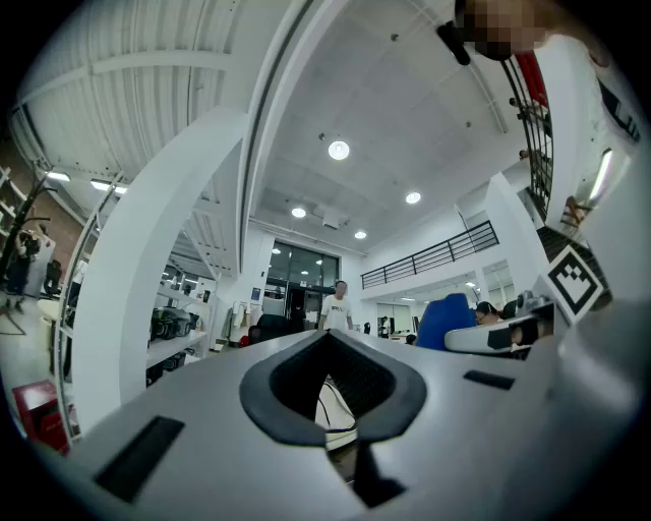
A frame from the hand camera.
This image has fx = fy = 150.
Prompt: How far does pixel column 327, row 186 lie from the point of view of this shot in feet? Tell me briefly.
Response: Somewhere near 18.2 ft.

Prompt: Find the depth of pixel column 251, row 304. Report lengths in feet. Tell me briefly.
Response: Around 16.5 ft.

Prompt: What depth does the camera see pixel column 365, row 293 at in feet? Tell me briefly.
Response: That's 23.3 ft.

